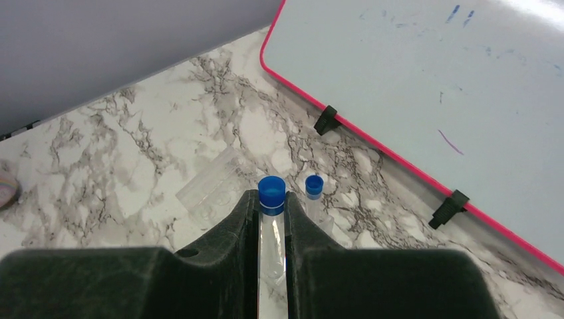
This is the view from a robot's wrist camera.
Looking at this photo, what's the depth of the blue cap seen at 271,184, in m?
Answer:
0.133 m.
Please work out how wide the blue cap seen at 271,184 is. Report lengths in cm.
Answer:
1.2 cm.
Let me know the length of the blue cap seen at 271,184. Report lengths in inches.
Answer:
0.7 in.
